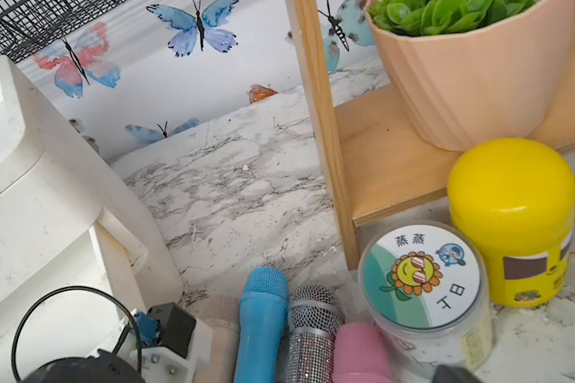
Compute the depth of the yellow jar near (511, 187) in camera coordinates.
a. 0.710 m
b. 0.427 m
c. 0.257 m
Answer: c
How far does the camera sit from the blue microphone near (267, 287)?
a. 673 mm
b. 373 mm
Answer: b
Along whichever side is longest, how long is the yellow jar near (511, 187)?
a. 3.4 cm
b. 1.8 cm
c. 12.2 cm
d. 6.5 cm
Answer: c
